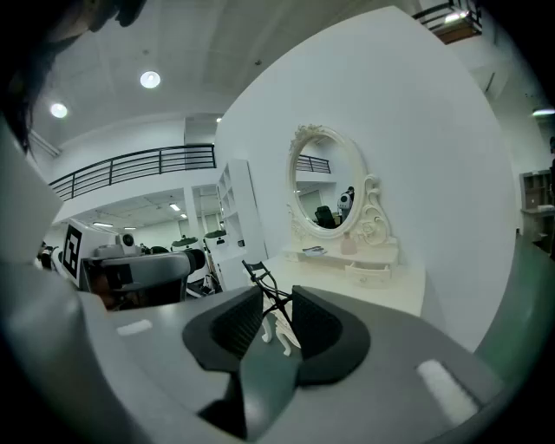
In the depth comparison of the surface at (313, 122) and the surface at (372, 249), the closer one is the surface at (372, 249).
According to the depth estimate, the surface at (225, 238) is 256 cm from the camera.
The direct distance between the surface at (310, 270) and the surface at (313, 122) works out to 87 cm.
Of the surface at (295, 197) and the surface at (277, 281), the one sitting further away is the surface at (295, 197).
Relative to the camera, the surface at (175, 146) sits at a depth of 290 cm.
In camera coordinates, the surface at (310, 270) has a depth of 68 cm.
